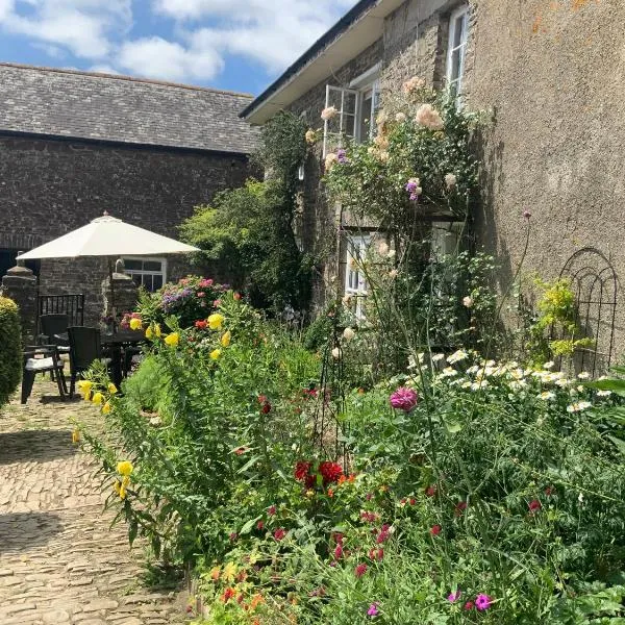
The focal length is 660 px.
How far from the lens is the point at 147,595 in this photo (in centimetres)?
340

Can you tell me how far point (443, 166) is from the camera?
21.7 feet

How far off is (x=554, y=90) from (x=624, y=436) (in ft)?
10.8

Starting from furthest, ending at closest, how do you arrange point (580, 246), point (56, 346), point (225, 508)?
point (56, 346) > point (580, 246) > point (225, 508)

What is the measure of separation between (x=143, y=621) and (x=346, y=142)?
7.17m

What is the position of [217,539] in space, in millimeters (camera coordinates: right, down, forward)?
(-473, 1123, 3260)

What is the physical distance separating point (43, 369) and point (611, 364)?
666 cm

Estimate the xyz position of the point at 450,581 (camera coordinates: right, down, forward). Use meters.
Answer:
(0.48, 0.93, 2.26)

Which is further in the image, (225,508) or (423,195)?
(423,195)

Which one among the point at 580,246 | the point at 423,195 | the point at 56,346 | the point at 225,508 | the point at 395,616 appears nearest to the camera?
the point at 395,616

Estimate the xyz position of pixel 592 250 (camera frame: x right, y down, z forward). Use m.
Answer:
(2.17, -0.48, 5.10)

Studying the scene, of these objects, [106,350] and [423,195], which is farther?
[106,350]

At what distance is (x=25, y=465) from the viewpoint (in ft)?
18.6

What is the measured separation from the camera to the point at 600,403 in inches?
153

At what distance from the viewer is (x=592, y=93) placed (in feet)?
16.7

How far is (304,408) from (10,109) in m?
14.4

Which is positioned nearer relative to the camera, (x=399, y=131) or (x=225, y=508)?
(x=225, y=508)

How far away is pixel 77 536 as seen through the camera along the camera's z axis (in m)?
4.14

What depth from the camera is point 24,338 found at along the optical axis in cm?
1084

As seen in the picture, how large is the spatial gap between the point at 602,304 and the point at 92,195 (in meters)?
13.6

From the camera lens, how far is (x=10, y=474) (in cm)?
542

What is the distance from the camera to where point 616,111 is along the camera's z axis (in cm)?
486

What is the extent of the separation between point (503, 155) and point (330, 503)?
4.24m
